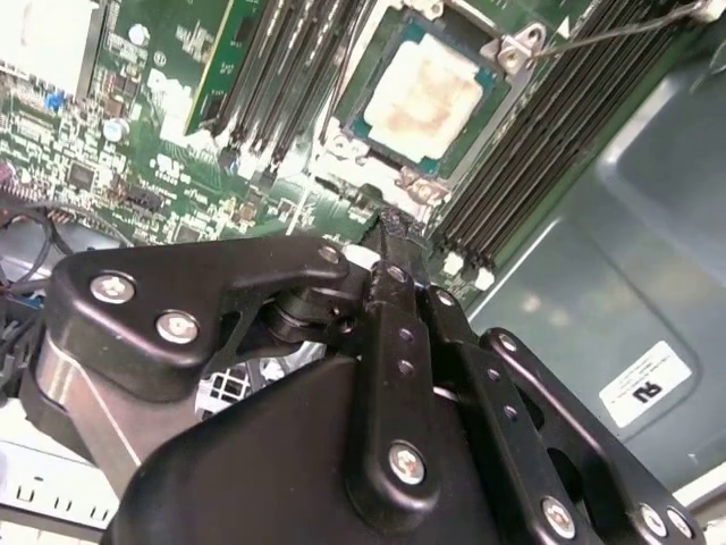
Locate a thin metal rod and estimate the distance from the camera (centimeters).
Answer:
(619,33), 19.0 centimeters

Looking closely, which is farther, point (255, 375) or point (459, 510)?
point (255, 375)

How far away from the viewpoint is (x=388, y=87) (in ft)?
0.644

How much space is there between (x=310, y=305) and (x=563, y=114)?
6.58 inches

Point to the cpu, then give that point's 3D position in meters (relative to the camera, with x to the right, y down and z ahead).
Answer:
(424, 98), at (0.028, -0.076, 0.199)

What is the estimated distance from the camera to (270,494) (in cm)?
5.6

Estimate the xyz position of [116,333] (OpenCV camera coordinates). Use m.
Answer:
(-0.035, 0.009, 0.063)

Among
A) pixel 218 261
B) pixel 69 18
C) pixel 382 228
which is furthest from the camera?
pixel 69 18

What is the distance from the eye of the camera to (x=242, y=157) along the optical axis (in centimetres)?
20.6

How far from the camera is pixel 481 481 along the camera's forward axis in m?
0.075

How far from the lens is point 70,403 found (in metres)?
0.069

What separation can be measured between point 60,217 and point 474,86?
0.720 feet

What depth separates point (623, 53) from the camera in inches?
7.68

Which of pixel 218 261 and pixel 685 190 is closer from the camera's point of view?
pixel 218 261

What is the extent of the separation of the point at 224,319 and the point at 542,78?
0.182m

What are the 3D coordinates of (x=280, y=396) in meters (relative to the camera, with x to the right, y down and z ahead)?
(-0.013, 0.020, 0.071)

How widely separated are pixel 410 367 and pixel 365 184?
0.156m

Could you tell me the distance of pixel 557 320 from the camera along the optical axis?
0.203 meters

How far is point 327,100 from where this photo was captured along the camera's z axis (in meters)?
0.205
